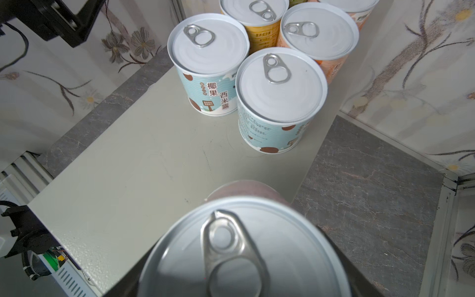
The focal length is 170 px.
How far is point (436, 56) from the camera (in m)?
0.386
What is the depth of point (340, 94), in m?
0.210
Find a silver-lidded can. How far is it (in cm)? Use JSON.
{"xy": [208, 40], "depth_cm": 15.8}
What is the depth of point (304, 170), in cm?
17.3
